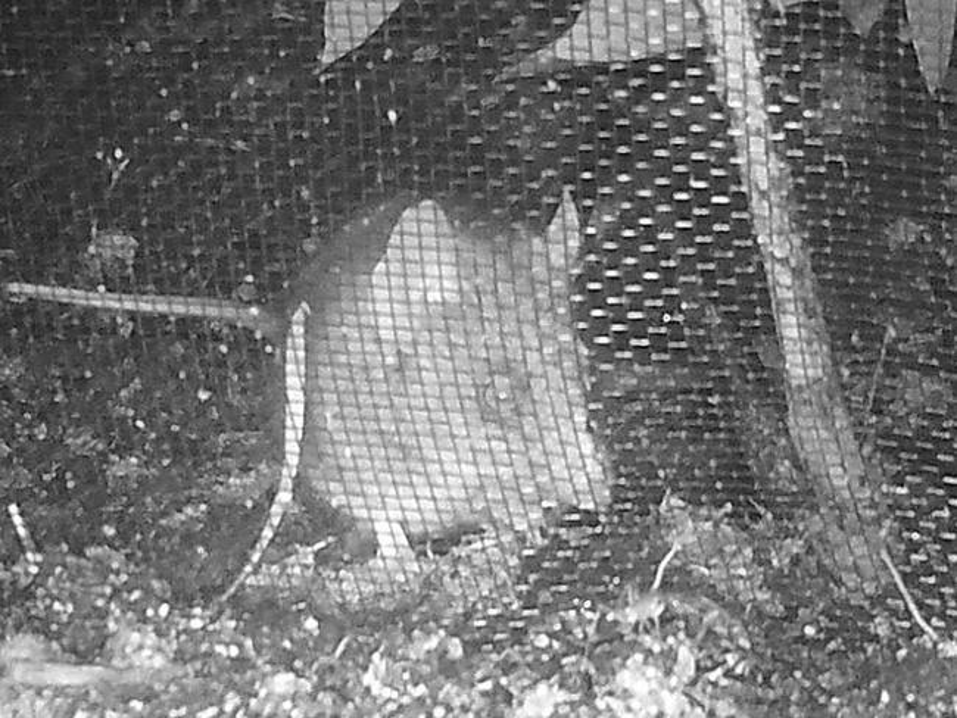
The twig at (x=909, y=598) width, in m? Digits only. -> 0.002
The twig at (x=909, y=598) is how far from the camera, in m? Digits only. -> 0.505
